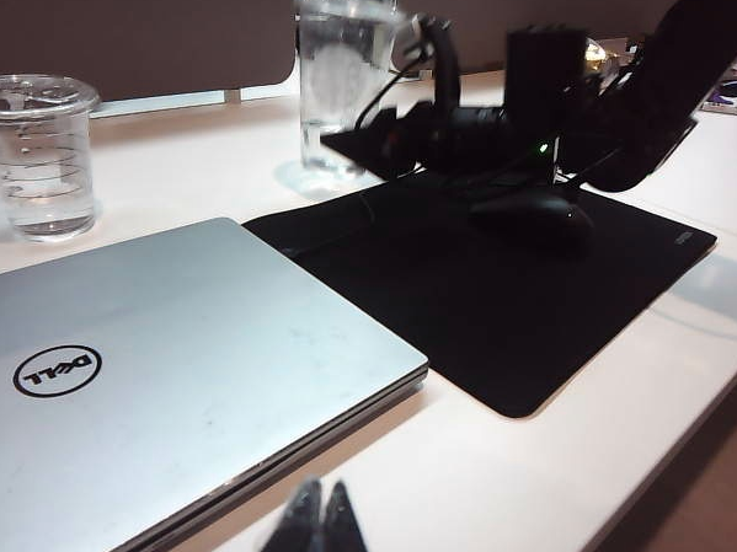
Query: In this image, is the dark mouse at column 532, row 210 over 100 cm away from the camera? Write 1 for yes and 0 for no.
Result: 0
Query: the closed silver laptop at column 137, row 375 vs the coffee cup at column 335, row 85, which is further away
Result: That's the coffee cup.
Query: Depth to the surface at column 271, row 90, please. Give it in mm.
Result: It's about 870 mm away.
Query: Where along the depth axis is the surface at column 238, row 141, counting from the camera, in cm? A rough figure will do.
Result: It's about 67 cm away.
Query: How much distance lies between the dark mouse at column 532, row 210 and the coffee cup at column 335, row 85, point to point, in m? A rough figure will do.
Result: Approximately 0.21 m.
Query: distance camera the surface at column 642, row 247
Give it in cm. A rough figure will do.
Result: Approximately 51 cm.
